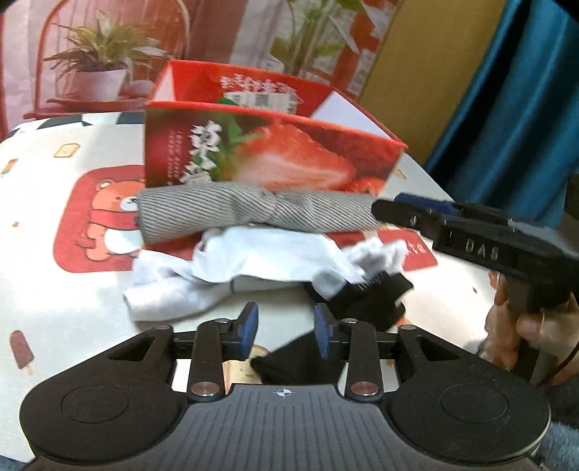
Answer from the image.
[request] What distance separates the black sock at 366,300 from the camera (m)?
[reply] Looks like 0.230 metres.
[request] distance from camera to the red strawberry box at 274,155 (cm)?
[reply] 27.1 centimetres or so.
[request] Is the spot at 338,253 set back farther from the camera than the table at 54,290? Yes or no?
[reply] Yes.
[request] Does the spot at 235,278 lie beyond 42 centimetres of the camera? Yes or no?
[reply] No.
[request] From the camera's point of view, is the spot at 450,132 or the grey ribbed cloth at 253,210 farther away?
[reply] The spot at 450,132 sits farther back.
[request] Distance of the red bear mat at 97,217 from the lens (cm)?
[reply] It's 24.9 centimetres away.
